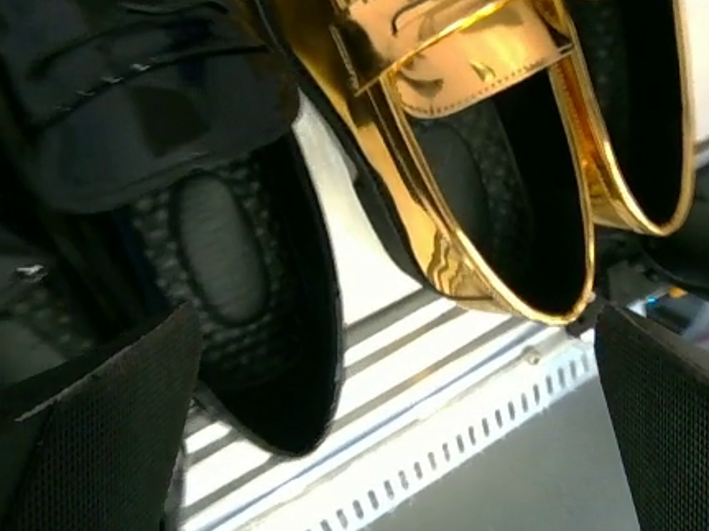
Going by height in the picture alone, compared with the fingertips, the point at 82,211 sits higher.
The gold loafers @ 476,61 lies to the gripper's right.
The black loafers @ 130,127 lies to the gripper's left.
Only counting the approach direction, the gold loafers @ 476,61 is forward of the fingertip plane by 12.3 centimeters.
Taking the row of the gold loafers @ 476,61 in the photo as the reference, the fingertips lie below it.
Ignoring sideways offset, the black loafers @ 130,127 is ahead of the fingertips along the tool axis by 5.8 centimeters.
